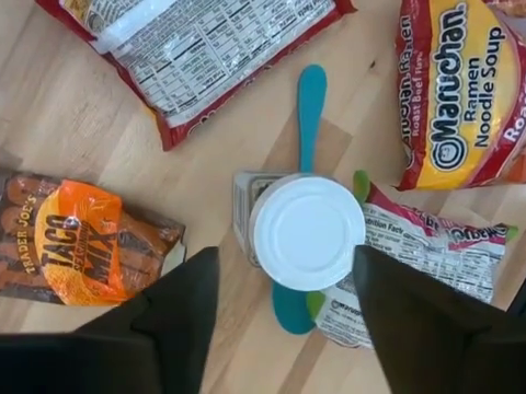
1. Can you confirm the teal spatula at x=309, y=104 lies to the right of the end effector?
Yes
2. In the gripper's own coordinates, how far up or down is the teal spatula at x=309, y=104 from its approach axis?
Up 35 mm
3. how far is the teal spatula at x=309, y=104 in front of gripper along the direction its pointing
~149 mm
